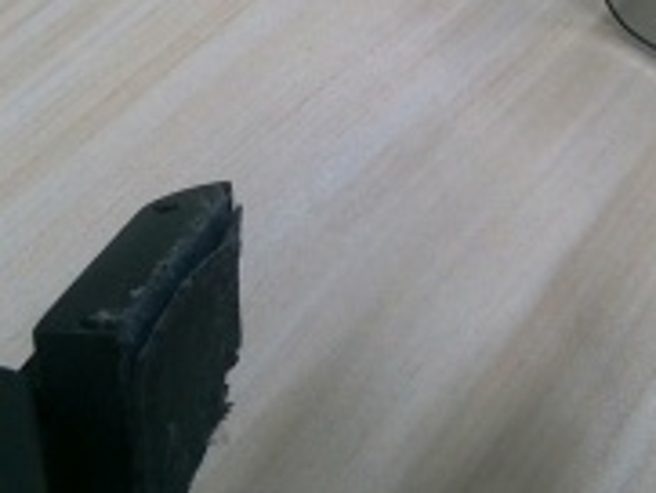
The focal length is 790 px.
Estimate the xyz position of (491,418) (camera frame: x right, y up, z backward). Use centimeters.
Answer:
(2.7, -2.8, -12.7)

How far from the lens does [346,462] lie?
125mm

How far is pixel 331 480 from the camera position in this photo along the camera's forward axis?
12.5 centimetres

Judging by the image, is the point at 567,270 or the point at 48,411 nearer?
the point at 48,411

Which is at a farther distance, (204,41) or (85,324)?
(204,41)

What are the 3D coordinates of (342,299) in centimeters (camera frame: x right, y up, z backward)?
(0.3, -0.9, -13.7)

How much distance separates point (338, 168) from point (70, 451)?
86 millimetres

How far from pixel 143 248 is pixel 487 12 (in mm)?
108

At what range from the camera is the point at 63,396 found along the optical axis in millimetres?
71

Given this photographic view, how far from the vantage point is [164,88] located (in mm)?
156

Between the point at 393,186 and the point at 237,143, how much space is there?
0.031 metres

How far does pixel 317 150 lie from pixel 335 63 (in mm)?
21

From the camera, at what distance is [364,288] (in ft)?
0.452

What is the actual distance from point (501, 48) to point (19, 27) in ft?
0.322

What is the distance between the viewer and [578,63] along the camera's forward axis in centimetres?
15.7

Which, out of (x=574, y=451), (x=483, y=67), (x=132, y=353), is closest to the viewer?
(x=132, y=353)

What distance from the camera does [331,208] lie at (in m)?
0.144

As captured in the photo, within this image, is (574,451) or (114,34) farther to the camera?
(114,34)

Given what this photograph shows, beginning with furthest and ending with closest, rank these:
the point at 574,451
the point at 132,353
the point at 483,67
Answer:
the point at 483,67, the point at 574,451, the point at 132,353

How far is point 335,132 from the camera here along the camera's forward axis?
0.151 m

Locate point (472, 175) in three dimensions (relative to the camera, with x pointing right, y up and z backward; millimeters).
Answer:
(28, 13, -146)

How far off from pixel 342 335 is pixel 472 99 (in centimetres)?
5.5

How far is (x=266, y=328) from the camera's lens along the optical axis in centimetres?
13.5
